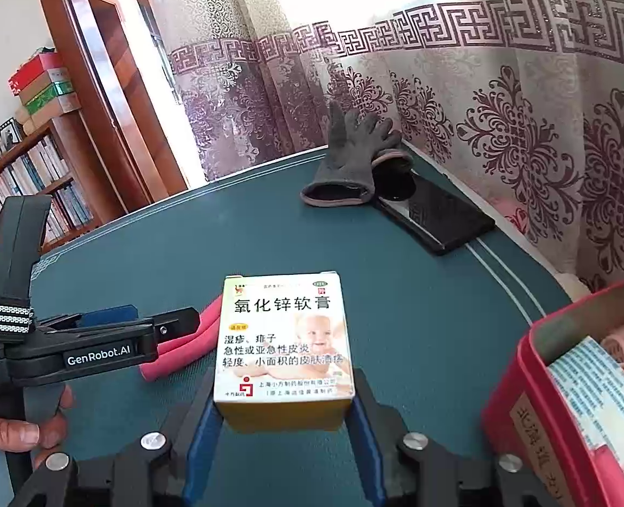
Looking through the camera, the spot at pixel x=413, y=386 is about 7.3in away.
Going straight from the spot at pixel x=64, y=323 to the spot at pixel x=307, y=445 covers 7.8in.
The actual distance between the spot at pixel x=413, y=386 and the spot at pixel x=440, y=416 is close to 1.1in.
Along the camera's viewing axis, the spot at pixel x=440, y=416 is 6.4in out.
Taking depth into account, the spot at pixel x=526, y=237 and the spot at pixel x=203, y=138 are 20.9in apart.
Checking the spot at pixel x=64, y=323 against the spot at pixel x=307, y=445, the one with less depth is the spot at pixel x=307, y=445.
